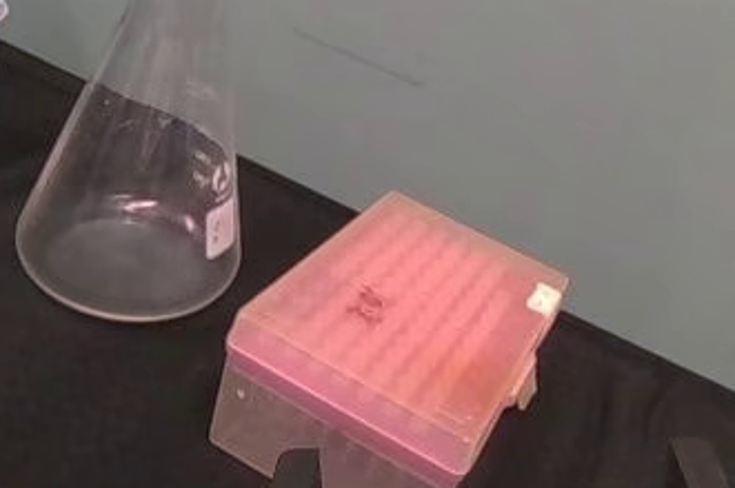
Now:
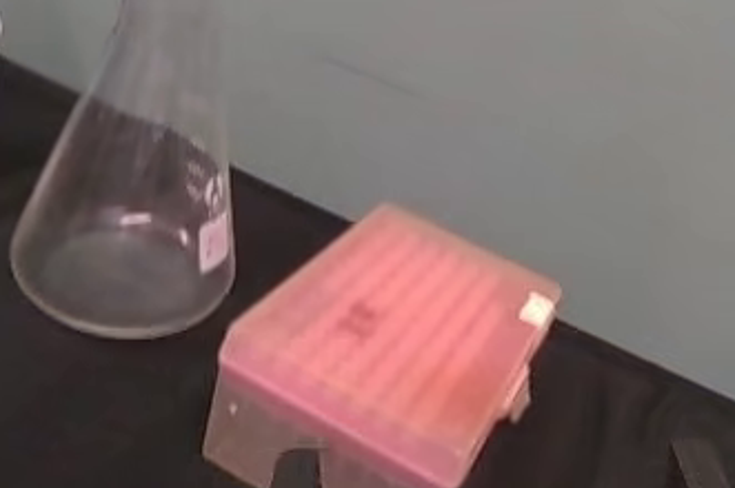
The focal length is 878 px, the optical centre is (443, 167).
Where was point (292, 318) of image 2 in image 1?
[299, 305]
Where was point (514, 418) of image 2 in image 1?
[521, 406]
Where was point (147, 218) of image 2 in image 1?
[153, 204]
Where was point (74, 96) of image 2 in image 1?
[80, 82]
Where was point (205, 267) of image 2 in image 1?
[211, 253]
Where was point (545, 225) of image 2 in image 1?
[548, 217]
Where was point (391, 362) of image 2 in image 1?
[399, 350]
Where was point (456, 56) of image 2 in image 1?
[461, 47]
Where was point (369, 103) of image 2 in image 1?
[373, 93]
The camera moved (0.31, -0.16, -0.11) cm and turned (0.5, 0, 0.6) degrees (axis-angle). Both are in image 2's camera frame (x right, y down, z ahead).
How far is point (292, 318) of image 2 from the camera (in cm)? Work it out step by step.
In image 1: (299, 305)
Lens distortion: small
Without the rotation = (299, 305) rotated by (-0.5, 0, -0.6) degrees = (300, 314)
Disparity in x = 300 - 292 = 8 px, too small to triangulate
Depth by eye ~ 28.0 cm
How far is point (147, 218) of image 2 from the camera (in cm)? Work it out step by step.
In image 1: (153, 204)
Lens distortion: small
Without the rotation = (153, 204) rotated by (-0.5, 0, -0.6) degrees = (153, 215)
Disparity in x = 153 - 147 = 6 px, too small to triangulate
Depth by eye ~ 30.9 cm
